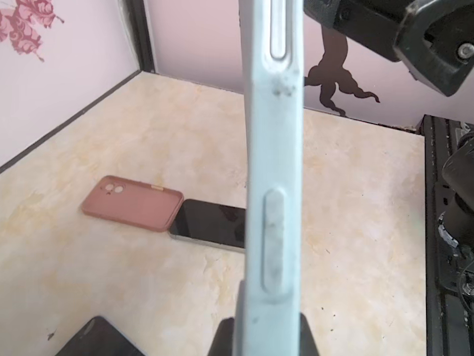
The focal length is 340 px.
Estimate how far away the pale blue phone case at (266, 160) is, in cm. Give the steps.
Physical size ≈ 1.0 cm
Edges: (247, 160), (302, 161)
Size in pixels = √((302 - 247)² + (161 - 160)²) = 55 px
Distance from the camera = focal length · physical size / size in pixels = 340 · 1.0 / 55 = 6.2 cm
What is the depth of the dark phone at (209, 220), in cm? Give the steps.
Physical size ≈ 6.4 cm
Edges: (205, 243), (213, 203)
Size in pixels = √((213 - 205)² + (243 - 203)²) = 41 px
Distance from the camera = focal length · physical size / size in pixels = 340 · 6.4 / 41 = 53.1 cm
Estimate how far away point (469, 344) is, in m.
0.39
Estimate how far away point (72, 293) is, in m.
0.43
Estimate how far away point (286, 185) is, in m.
0.06
